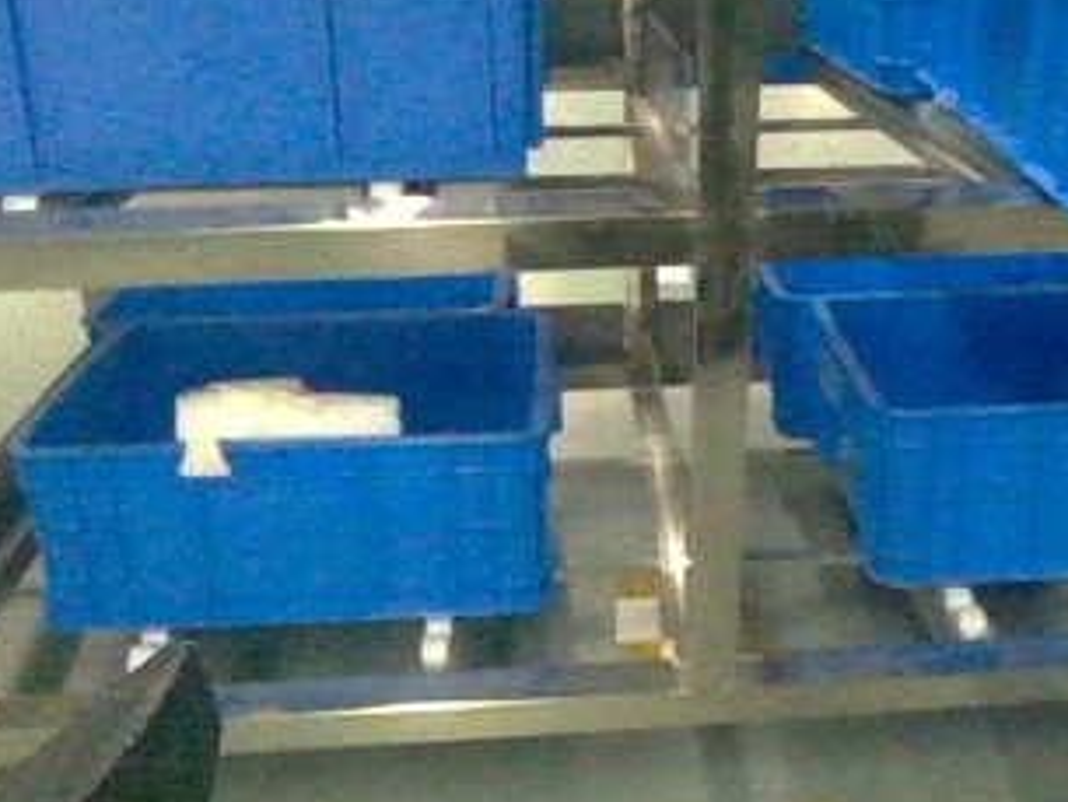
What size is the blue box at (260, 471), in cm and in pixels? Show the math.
True size ~ 40.7 cm
Edge pixels: (23, 481), (548, 461)
Size in pixels = sqrt((548 - 23)**2 + (481 - 461)**2) = 525 px
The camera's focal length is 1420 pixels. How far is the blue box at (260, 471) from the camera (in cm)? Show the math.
Distance from the camera = focal length * true size / size in pixels = 1420 * 40.7 / 525 = 110.1 cm
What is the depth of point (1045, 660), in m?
1.141
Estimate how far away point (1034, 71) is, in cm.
91.4
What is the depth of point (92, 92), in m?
0.889
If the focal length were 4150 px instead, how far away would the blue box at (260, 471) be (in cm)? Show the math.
Distance from the camera = focal length * true size / size in pixels = 4150 * 40.7 / 525 = 321.7 cm
